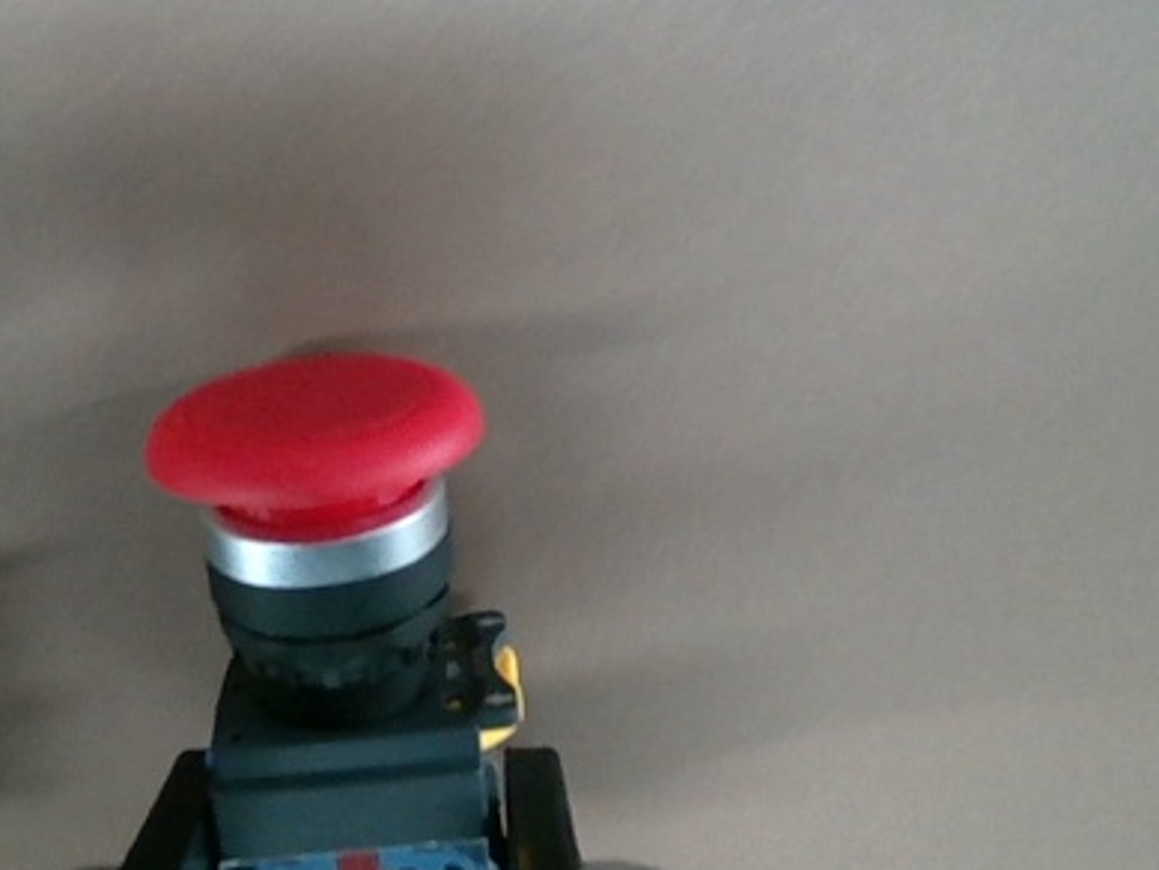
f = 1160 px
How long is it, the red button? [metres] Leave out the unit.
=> 0.038
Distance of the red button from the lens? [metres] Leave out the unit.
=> 0.129
